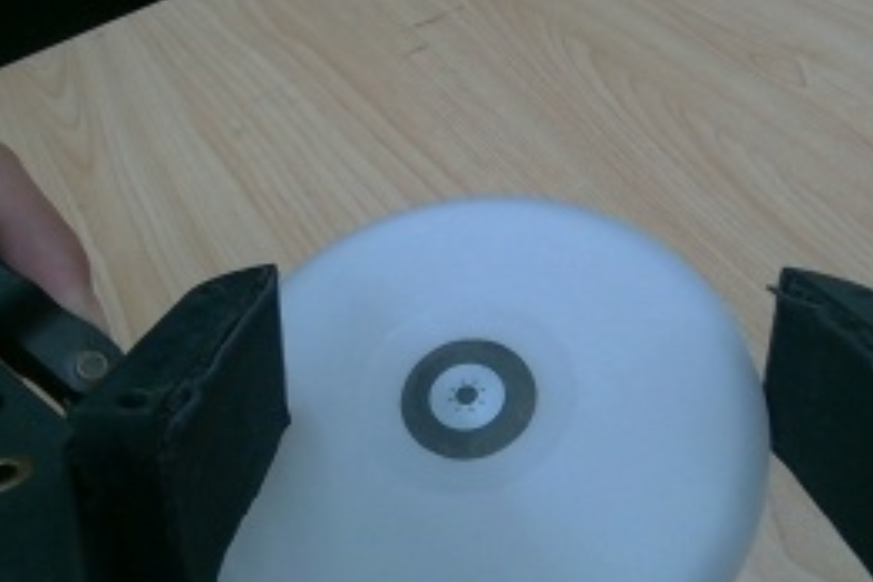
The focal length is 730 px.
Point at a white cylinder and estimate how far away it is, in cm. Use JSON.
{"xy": [503, 520], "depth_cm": 9.0}
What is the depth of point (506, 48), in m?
0.37
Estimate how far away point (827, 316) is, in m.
0.08
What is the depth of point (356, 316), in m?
0.12
